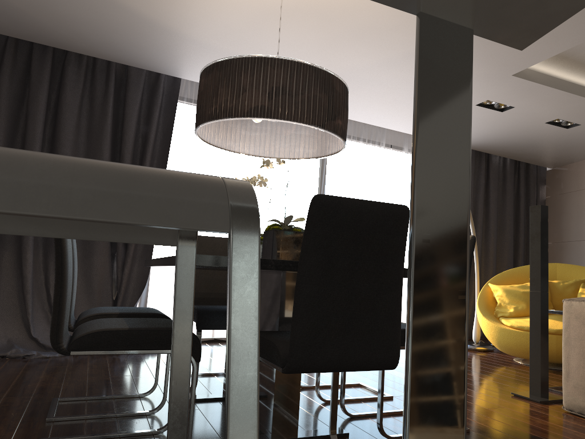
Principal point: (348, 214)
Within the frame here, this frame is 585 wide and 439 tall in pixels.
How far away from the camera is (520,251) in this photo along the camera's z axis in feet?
23.6

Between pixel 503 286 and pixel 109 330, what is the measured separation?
419 cm

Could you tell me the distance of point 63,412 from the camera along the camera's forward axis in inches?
95.2

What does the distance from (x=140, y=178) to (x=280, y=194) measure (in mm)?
5201

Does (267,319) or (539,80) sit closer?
(267,319)

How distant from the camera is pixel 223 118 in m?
2.35

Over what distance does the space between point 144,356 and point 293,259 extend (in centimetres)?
245

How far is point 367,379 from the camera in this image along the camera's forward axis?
360 cm

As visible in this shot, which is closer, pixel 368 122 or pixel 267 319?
pixel 267 319

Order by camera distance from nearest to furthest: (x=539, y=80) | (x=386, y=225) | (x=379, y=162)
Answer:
1. (x=386, y=225)
2. (x=539, y=80)
3. (x=379, y=162)

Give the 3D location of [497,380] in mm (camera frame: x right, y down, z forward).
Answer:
(1139, 1264, 3818)

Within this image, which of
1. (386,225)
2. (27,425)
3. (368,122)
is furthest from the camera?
(368,122)

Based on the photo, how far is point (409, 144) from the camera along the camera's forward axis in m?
6.76

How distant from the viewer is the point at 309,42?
3867 mm

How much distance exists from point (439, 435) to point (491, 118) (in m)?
5.31

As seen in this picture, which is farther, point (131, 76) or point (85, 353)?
point (131, 76)

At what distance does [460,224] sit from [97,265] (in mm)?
4641

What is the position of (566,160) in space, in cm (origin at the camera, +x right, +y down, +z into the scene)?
(303, -75, 697)

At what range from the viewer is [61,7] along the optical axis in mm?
3543

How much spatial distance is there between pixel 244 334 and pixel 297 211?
5.30 m

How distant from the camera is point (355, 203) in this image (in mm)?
1630

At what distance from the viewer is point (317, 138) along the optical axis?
2.60m

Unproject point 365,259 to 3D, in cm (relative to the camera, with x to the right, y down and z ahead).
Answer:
(6, 15, 167)
